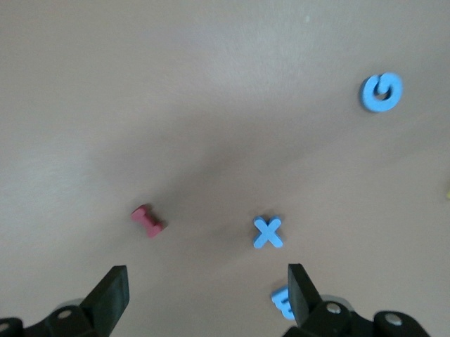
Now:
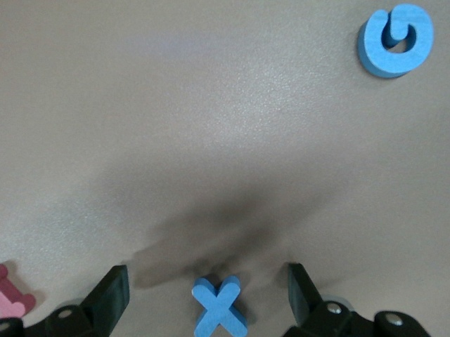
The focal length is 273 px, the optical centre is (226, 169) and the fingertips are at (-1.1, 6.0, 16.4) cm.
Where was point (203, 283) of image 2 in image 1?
[260, 218]
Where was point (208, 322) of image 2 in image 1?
[262, 239]
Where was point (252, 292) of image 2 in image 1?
[285, 225]
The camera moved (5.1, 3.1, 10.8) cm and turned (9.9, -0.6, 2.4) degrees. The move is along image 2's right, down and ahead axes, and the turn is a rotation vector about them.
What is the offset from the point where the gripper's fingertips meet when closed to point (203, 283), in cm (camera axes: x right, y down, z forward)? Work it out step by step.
Match in image 1: (260, 218)
Lens distortion: small
Without the rotation = (260, 218) rotated by (-9.9, 0.6, -2.4) degrees = (268, 267)
Parallax in x = 268 − 203 = 65 px
Pixels from centre = 268 − 226 = 42 px
Depth = (focal length × move right − pixels from centre × move ahead) / parallax = (273 × 5.1 − 42 × 10.8) / 65 = (1392.3 − 453.6) / 65 = 938.7 / 65 = 14.4 cm
Right of the camera = (x − centre x) × depth / focal length = (203 − 226) × 14.4 / 273 = -1.2 cm
Down from the camera = (y − centre y) × depth / focal length = (283 − 169) × 14.4 / 273 = 6.0 cm
Offset = (right, down, depth) − fingertips = (-1.2, 6.0, 14.4) − (-1.1, 6.0, 16.4) = (-0.1, 0.0, -2.0) cm
Would closing now pinch that exact spot? yes
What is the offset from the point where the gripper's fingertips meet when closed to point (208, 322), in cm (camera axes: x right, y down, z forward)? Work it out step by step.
Match in image 1: (262, 239)
Lens distortion: small
Without the rotation = (262, 239) rotated by (-9.9, 0.6, -2.4) degrees = (271, 291)
Parallax in x = 271 − 208 = 63 px
Pixels from centre = 271 − 226 = 45 px
Depth = (focal length × move right − pixels from centre × move ahead) / parallax = (273 × 5.1 − 45 × 10.8) / 63 = (1392.3 − 486) / 63 = 906.3 / 63 = 14.4 cm
Right of the camera = (x − centre x) × depth / focal length = (208 − 226) × 14.4 / 273 = -0.9 cm
Down from the camera = (y − centre y) × depth / focal length = (322 − 169) × 14.4 / 273 = 8.1 cm
Offset = (right, down, depth) − fingertips = (-0.9, 8.1, 14.4) − (-1.1, 6.0, 16.4) = (0.2, 2.1, -2.0) cm
Would closing now pinch that exact spot? no
